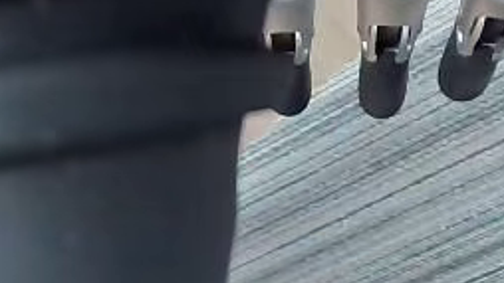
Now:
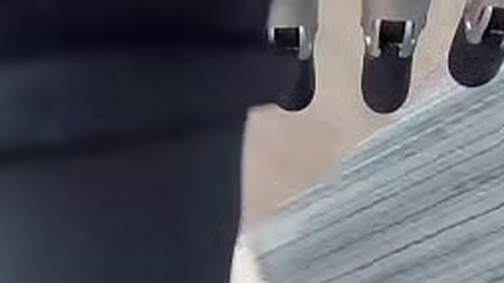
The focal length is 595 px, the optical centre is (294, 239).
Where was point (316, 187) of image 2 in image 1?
hidden
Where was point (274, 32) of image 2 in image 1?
on the gripper
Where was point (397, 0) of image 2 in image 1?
on the gripper
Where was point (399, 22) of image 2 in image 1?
on the gripper
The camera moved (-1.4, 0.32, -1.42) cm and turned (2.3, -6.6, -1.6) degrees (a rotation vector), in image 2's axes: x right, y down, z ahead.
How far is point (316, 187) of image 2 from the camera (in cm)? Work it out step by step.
In image 1: hidden, so can't triangulate
Depth by eye ≈ 73.0 cm
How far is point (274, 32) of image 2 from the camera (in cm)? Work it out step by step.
In image 1: it moves with the camera, so can't triangulate
Depth by eye ≈ 14.3 cm
